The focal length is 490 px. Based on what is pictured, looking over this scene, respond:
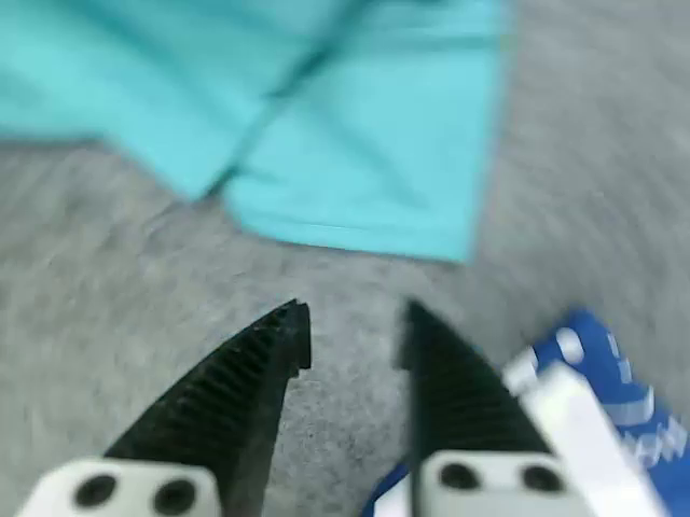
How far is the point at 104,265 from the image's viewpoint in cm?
21.2

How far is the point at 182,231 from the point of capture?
8.35 inches

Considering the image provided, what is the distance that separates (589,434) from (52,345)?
24.9cm

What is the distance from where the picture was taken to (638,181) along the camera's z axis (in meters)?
0.23

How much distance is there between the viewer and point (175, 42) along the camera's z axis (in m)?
0.19

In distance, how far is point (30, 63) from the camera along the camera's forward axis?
0.621ft

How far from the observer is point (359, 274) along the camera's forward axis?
0.750 feet

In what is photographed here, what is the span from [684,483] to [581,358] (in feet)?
0.35

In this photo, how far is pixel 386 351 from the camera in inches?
9.45

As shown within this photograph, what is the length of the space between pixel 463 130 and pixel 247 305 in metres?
0.12

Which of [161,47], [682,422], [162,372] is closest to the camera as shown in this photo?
[161,47]

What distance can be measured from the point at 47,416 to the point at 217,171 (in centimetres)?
13.9

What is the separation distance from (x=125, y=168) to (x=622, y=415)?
0.26 meters

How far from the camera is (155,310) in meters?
0.22

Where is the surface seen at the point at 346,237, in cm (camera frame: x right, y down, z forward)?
(0.3, -0.7, 22.3)

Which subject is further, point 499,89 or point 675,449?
point 675,449

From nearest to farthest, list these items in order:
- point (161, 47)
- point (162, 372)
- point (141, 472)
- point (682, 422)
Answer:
point (141, 472)
point (161, 47)
point (162, 372)
point (682, 422)

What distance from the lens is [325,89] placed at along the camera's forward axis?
0.672 feet

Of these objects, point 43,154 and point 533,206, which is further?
point 533,206

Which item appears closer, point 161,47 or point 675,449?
point 161,47

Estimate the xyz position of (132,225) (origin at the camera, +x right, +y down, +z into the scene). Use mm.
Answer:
(-88, -11, 209)

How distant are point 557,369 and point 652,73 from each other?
0.14m

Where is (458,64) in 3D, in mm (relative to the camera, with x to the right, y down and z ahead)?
(51, -80, 209)
